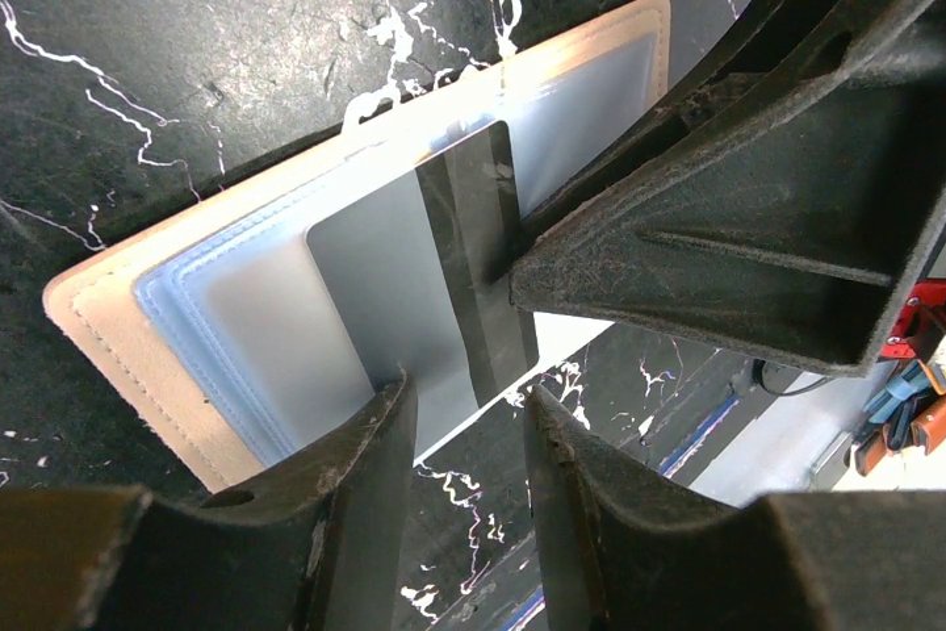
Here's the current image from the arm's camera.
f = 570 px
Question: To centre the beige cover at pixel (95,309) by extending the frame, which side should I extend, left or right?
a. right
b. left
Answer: b

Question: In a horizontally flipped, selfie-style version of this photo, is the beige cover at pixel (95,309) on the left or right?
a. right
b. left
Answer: a

